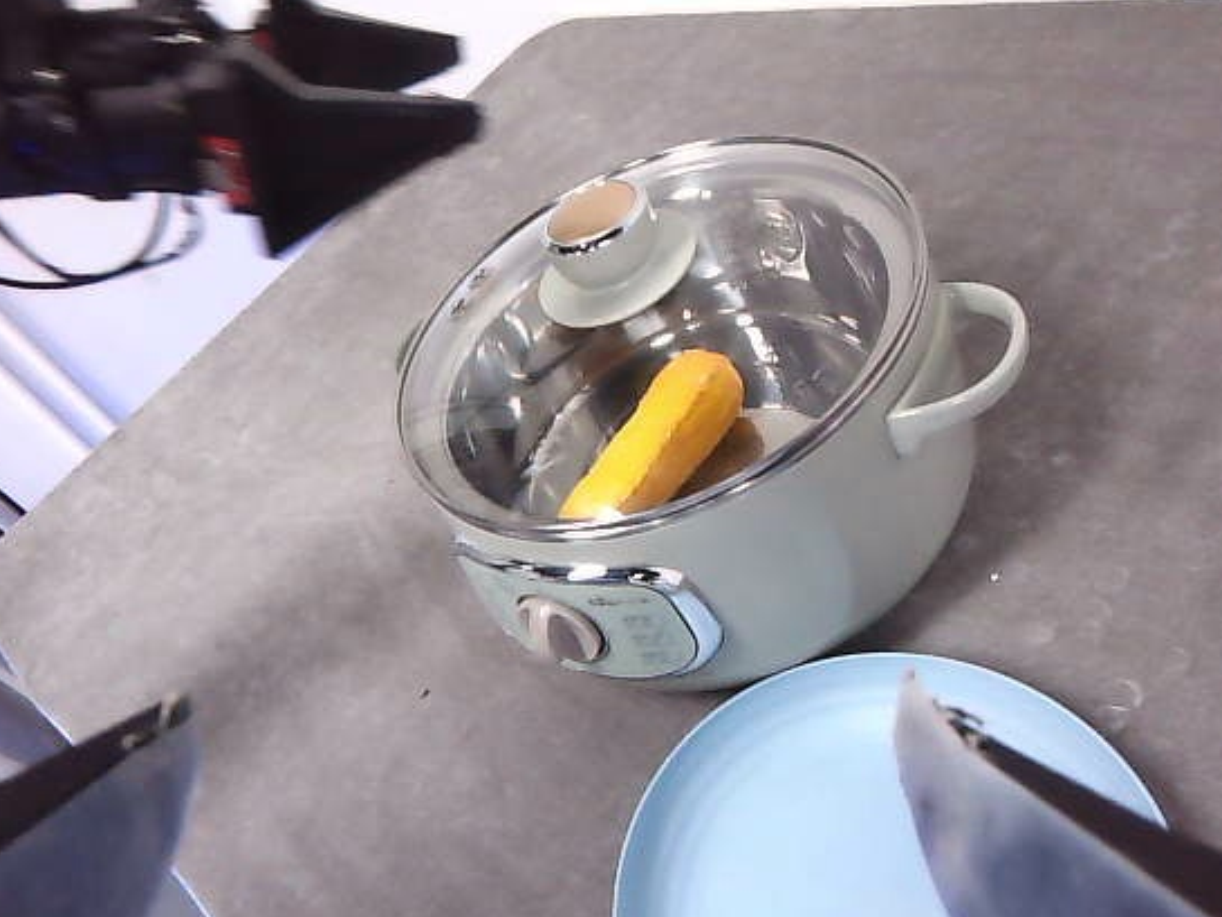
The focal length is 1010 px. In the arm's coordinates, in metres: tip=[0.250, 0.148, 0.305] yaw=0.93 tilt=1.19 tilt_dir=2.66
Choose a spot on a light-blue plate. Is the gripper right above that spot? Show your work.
Light-blue plate: at (808, 871)
Where the gripper would land: below the picture
Error right in the picture ≈ 0.002 m
Error up in the picture ≈ 0.109 m
Picture right, in the arm's axes = (cos(yaw), sin(yaw)) = (cos(0.93), sin(0.93)) = (0.598, 0.802)
Picture up, in the arm's axes = (-sin(yaw), cos(yaw)) = (-0.802, 0.598)
Move = error right · picture right + error up · picture up = 0.002 · (0.598, 0.802) + 0.109 · (-0.802, 0.598) = (-0.086, 0.067) m
Goal = tip + move = (0.250, 0.148) + (-0.086, 0.067) = (0.164, 0.215) m
Length of the move = √((-0.086)² + 0.067²) = 0.109 m
Lined up (within 0.02 m)? 0.109 ≥ 0.02, so no
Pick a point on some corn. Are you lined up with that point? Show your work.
Corn: at (655, 433)
Where the gripper would land: below the picture
Error right in the picture ≈ -0.022 m
Error up in the picture ≈ 0.288 m
Picture right, in the arm's axes = (cos(yaw), sin(yaw)) = (cos(0.93), sin(0.93)) = (0.598, 0.802)
Picture up, in the arm's axes = (-sin(yaw), cos(yaw)) = (-0.802, 0.598)
Move = error right · picture right + error up · picture up = -0.022 · (0.598, 0.802) + 0.288 · (-0.802, 0.598) = (-0.244, 0.155) m
Goal = tip + move = (0.250, 0.148) + (-0.244, 0.155) = (0.006, 0.303) m
Length of the move = √((-0.244)² + 0.155²) = 0.289 m
Lined up (within 0.02 m)? 0.289 ≥ 0.02, so no
